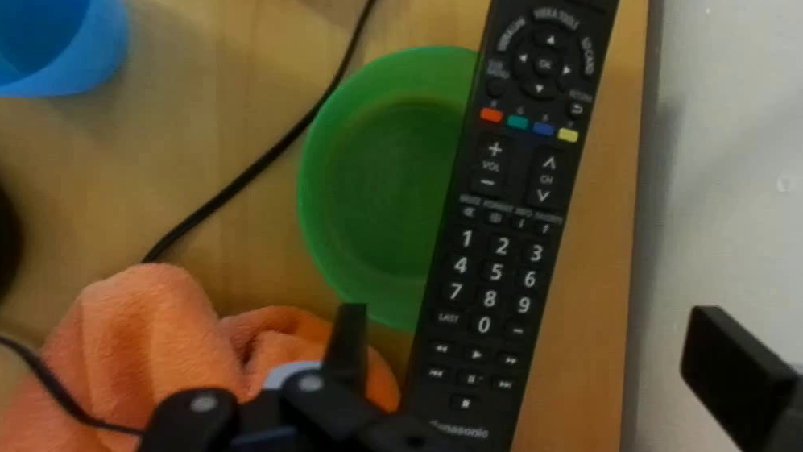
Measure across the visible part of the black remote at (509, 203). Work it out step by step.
Physical span ≈ 5.1 cm
Opposite edges: (447, 189), (566, 217)
Apparent span = sqrt((566 - 447)^2 + (217 - 189)^2) = 122 px
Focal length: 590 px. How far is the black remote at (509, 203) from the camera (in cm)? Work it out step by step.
Depth = focal length * physical span / apparent span = 590 * 5.1 / 122 = 24.7 cm
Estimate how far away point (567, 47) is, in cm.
23.0
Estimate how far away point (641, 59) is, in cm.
31.4
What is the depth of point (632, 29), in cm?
31.1
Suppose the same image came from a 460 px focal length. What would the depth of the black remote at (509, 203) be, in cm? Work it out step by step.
Depth = focal length * physical span / apparent span = 460 * 5.1 / 122 = 19.2 cm
